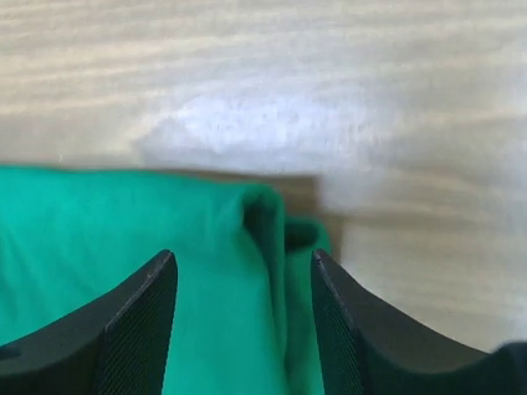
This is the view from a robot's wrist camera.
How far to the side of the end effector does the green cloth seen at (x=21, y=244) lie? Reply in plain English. 4.5 inches left, more or less.
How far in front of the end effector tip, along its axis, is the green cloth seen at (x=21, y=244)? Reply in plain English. I'd say 2.3 inches.
